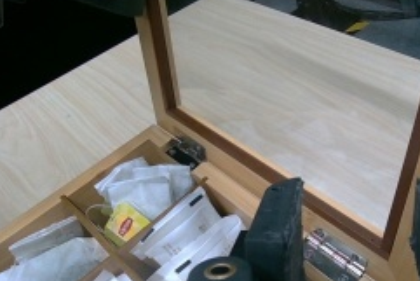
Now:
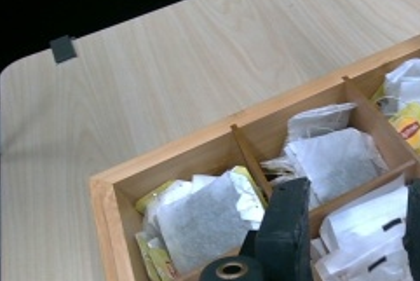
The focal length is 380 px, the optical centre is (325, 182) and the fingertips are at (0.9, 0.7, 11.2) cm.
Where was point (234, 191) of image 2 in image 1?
out of view
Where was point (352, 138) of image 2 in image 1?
[73, 248]
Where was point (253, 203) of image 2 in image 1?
out of view
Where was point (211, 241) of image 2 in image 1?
out of view
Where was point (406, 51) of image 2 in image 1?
[118, 158]
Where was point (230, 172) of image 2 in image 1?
out of view
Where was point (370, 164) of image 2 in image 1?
[94, 265]
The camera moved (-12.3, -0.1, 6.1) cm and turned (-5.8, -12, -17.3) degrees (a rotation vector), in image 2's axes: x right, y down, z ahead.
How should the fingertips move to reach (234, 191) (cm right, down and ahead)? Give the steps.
In image 1: out of view, so can't triangulate
Depth ≈ 17.8 cm
Right of the camera = (x − centre x) × depth ÷ focal length = (234 − 325) × 17.8 ÷ 380 = -4.3 cm
Down from the camera = (y − centre y) × depth ÷ focal length = (191 − 182) × 17.8 ÷ 380 = 0.4 cm
From the fingertips = (right, down, depth) − fingertips = (-4.3, 0.4, 17.8) − (0.9, 0.7, 11.2) = (-5.2, -0.3, 6.6) cm
Between the fingers? no
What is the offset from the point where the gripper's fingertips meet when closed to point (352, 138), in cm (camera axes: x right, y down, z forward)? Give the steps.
In image 1: (73, 248)
Lens distortion: small
With the camera's turn undone = (73, 248) rotated by (5.8, 12, 17.3) degrees = (173, 146)
Disparity in x = 173 − 352 = -179 px
Pixels from centre = 173 − 325 = -152 px
Depth = (focal length × move right − pixels from centre × move ahead) ÷ disparity = (380 × (-12.3) − (-152) × 6.1) ÷ (-179) = (-4674 − (-927.2)) ÷ (-179) = -3746.8 ÷ (-179) = 20.9 cm
Right of the camera = (x − centre x) × depth ÷ focal length = (352 − 325) × 20.9 ÷ 380 = 1.5 cm
Down from the camera = (y − centre y) × depth ÷ focal length = (138 − 182) × 20.9 ÷ 380 = -2.4 cm
From the fingertips = (right, down, depth) − fingertips = (1.5, -2.4, 20.9) − (0.9, 0.7, 11.2) = (0.6, -3.1, 9.7) cm
Between the fingers? no
